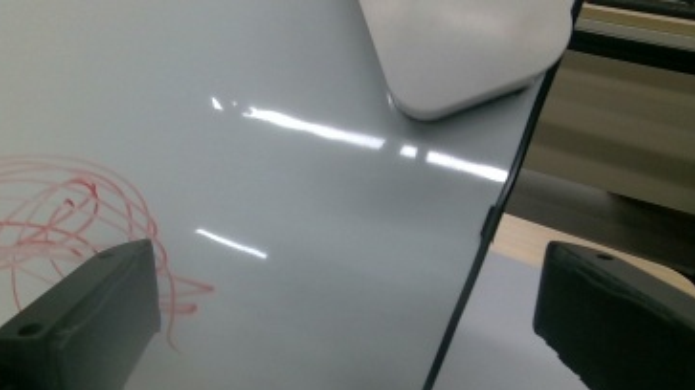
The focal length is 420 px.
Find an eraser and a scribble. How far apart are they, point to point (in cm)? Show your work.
Eraser: pixel (466, 48), depth ≈ 14.3 cm
Scribble: pixel (46, 220), depth ≈ 21.5 cm
Offset in the image plane ≈ 19.9 cm
Depth offset = 21.5 - 14.3 = 7.2 cm
Distance = √(offset in the image plane² + depth offset²) = √(19.9² + 7.2²) = 21.2 cm
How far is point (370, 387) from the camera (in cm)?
16.1
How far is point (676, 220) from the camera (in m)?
1.315
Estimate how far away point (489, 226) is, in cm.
15.6
